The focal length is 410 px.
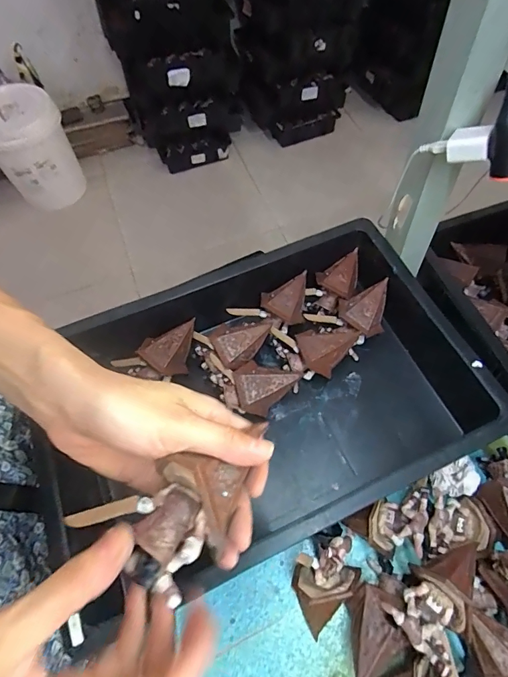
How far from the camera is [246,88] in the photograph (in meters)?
1.576

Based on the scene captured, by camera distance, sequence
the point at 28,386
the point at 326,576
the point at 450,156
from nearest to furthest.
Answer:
the point at 28,386 < the point at 450,156 < the point at 326,576

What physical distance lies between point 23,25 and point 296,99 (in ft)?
3.225

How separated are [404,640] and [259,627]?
0.140m

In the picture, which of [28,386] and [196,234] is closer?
[28,386]

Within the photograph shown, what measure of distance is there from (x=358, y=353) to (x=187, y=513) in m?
0.349

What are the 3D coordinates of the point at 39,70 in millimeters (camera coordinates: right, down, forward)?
(-752, -958, 1513)

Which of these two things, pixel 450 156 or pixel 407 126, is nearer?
pixel 450 156

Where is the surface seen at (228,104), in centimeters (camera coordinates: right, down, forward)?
(-9.2, -91.8, 160.0)

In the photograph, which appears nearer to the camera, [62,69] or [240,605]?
[240,605]

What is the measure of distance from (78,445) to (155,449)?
4.9 cm

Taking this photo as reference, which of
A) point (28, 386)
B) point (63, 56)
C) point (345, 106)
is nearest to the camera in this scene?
point (28, 386)

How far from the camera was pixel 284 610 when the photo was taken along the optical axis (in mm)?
414

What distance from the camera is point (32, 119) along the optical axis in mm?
1431

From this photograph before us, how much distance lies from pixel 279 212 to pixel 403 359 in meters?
1.291

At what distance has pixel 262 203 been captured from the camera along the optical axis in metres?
1.683

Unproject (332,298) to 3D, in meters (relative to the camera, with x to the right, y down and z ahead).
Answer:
(0.108, -0.054, 0.542)

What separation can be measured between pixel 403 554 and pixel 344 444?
0.127 metres

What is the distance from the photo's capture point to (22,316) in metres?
0.254

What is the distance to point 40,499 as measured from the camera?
43.6 centimetres

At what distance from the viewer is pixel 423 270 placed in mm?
533

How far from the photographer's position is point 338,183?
1.655 meters

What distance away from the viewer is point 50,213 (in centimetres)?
159.8
